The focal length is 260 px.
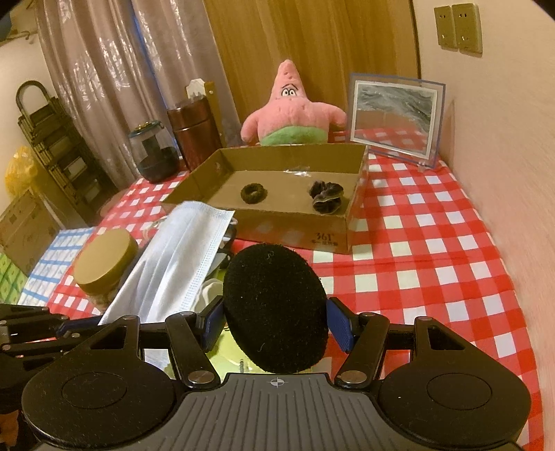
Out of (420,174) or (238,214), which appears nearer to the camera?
(238,214)

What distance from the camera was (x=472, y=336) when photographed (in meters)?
0.210

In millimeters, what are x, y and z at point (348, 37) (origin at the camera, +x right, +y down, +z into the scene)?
(171, -484, 461)

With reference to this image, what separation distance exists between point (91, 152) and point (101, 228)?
1901 mm

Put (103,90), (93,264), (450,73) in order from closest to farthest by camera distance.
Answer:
1. (93,264)
2. (450,73)
3. (103,90)

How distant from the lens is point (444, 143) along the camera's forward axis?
17.82 inches

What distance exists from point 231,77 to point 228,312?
65.9cm

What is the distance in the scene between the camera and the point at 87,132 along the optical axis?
1.645 metres

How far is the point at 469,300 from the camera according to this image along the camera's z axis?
24.1cm

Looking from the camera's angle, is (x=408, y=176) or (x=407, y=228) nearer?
(x=407, y=228)

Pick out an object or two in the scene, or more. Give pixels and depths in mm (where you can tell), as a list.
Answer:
- dark scrunchie (326, 196): 387 mm
- pink star plush (293, 111): 493 mm
- black hair tie (255, 193)

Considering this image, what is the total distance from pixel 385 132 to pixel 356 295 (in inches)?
14.50

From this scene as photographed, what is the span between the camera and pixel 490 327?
206mm

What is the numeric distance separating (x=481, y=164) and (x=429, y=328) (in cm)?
39.3

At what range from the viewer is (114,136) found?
5.403ft

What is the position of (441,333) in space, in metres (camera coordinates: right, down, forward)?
(0.056, 0.032, 0.072)

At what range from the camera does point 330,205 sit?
39.9 cm

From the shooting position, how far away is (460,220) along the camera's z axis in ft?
1.080
